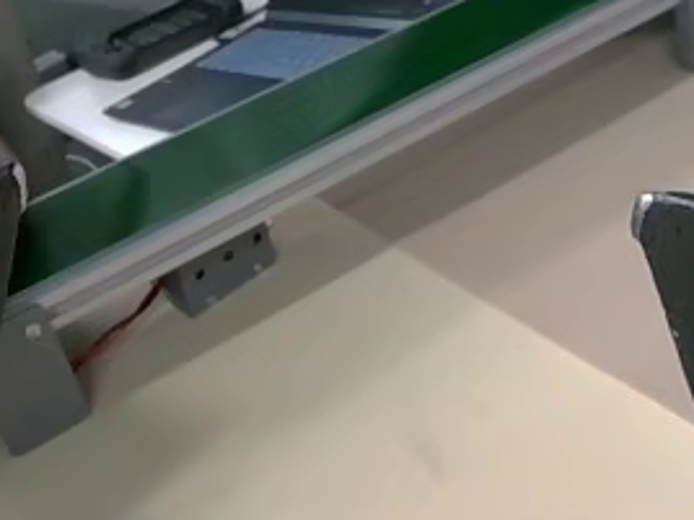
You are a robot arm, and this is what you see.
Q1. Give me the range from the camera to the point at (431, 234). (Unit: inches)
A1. 21.4 in

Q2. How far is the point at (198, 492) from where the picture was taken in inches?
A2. 16.7 in

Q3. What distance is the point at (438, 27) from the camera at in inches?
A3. 23.7 in

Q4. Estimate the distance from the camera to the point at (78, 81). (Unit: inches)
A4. 41.7 in

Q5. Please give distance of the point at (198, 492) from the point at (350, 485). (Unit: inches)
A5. 2.5 in

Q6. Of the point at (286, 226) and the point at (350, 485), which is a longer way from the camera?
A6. the point at (286, 226)

